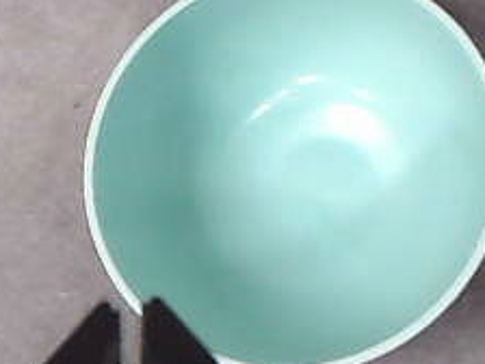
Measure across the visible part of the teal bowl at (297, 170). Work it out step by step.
Actual size ≈ 11.8 cm
Opposite edges: (121, 61), (477, 268)
Size in the image = √((477 − 121)² + (268 − 61)²) = 412 px
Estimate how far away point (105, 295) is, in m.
0.343
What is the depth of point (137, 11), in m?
0.373
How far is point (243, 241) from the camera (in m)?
0.323
